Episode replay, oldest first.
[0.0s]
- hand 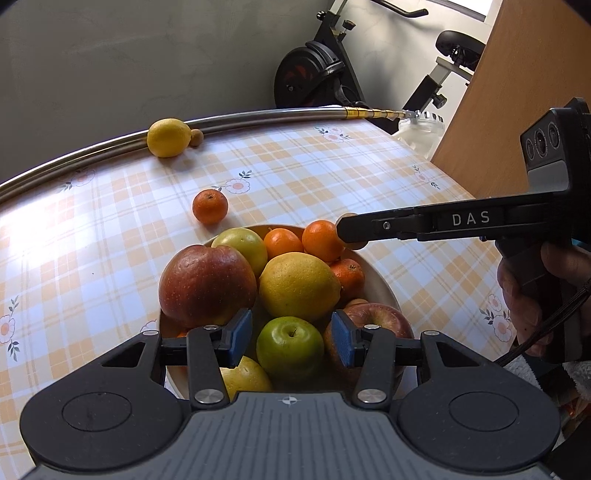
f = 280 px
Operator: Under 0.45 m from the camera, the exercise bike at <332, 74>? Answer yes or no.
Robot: No.
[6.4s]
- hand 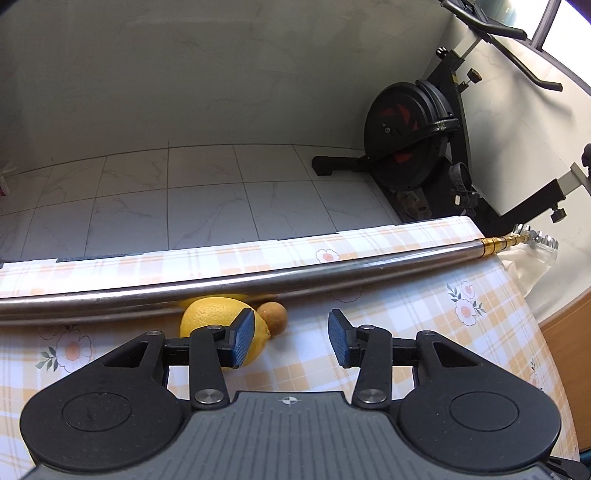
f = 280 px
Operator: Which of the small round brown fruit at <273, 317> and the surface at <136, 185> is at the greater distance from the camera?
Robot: The more distant is the surface at <136, 185>.
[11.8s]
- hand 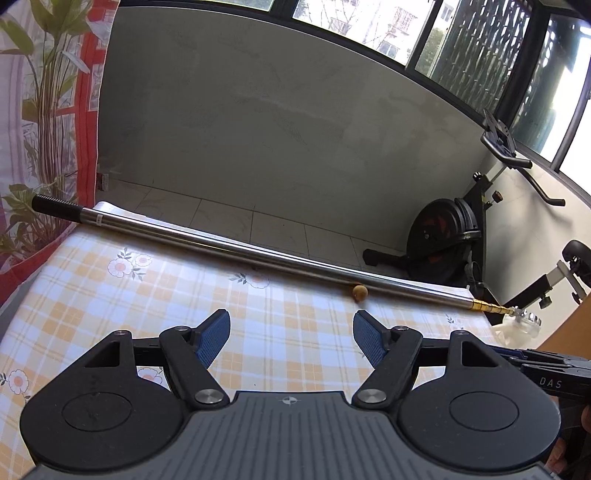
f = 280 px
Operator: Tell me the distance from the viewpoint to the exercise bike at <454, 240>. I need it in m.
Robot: That's 1.141 m.
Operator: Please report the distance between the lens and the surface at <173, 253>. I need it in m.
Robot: I'd estimate 0.412 m.
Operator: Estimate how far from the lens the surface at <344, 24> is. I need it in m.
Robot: Looks like 1.058 m.
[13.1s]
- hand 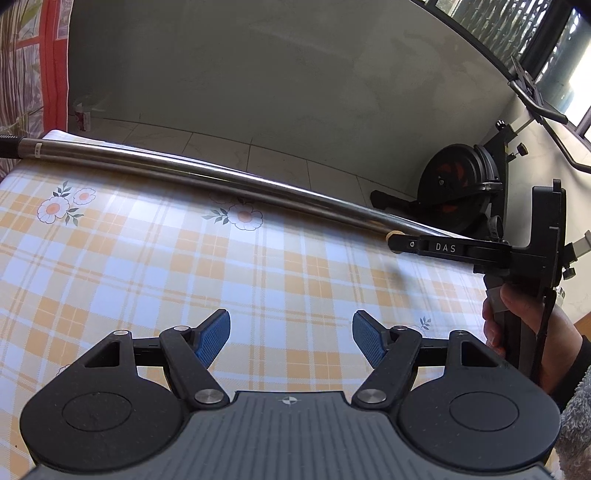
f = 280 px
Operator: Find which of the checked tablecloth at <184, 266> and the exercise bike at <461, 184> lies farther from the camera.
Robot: It would be the exercise bike.
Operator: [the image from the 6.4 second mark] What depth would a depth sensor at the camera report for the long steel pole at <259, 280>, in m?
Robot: Its depth is about 0.230 m.
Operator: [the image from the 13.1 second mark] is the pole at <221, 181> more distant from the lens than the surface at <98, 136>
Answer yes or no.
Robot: No.
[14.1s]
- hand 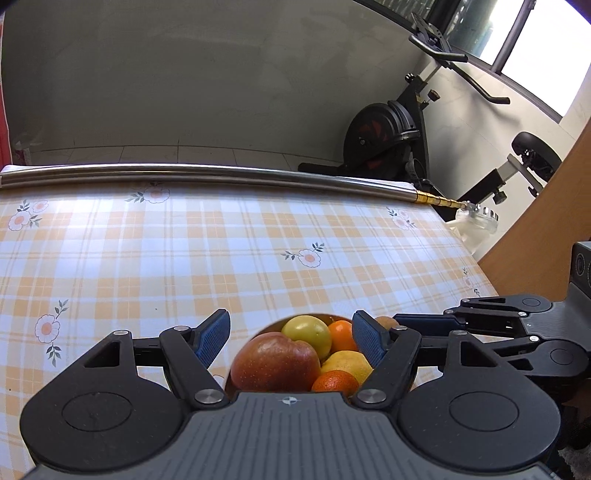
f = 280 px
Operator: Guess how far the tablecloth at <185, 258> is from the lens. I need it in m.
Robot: 0.298 m or so.
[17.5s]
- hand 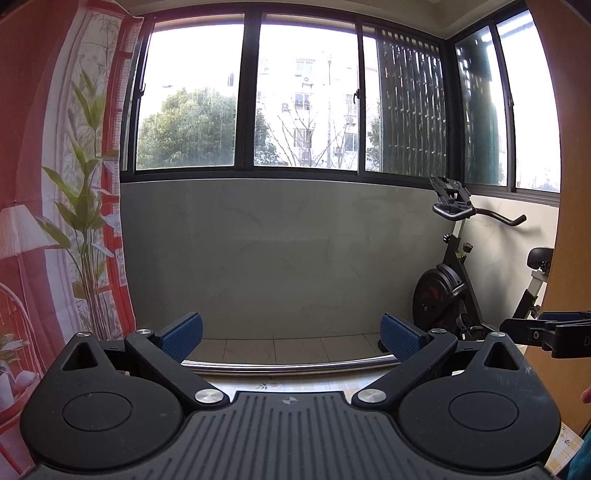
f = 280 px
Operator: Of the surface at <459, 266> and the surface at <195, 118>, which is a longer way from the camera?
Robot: Farther: the surface at <195, 118>
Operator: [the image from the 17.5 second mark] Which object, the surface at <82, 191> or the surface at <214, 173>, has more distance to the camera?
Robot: Looks like the surface at <214, 173>.
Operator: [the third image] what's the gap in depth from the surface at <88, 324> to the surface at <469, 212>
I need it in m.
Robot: Depth difference is 0.844 m.
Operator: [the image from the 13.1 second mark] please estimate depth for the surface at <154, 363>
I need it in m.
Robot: 0.084 m or so.
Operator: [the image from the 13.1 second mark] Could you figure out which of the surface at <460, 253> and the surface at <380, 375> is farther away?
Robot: My answer is the surface at <460, 253>.
